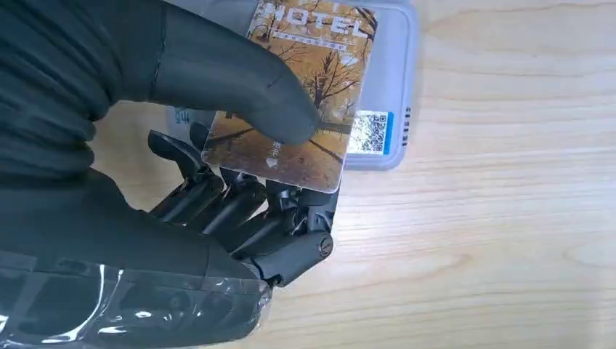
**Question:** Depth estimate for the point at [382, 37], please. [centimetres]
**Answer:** 16.1 cm

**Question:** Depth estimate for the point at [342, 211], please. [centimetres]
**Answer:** 20.2 cm

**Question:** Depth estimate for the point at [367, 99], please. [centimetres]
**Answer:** 16.4 cm

